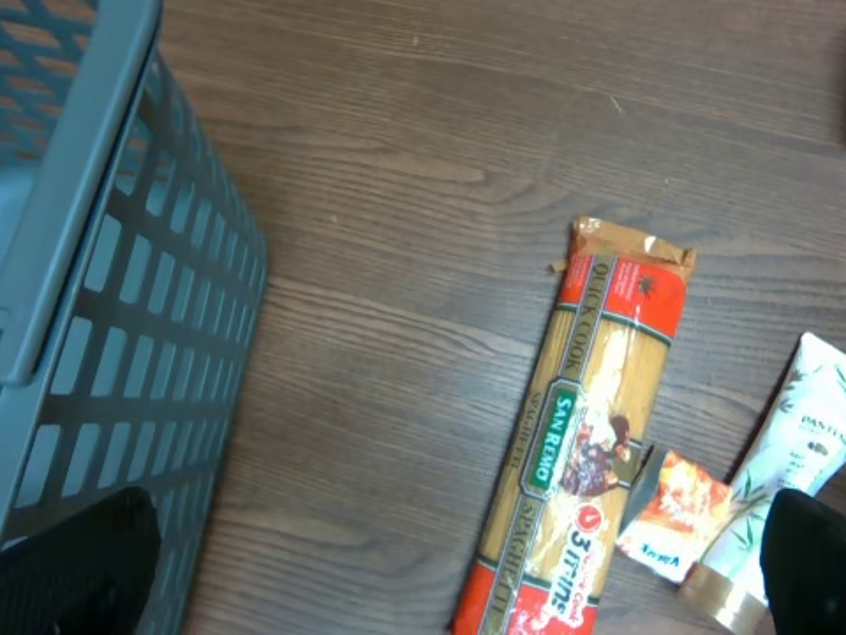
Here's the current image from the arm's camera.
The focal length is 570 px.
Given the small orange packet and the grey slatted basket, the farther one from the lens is the small orange packet.
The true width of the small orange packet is 5.9 centimetres.
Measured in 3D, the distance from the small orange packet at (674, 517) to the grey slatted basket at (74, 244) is 36.0 centimetres.
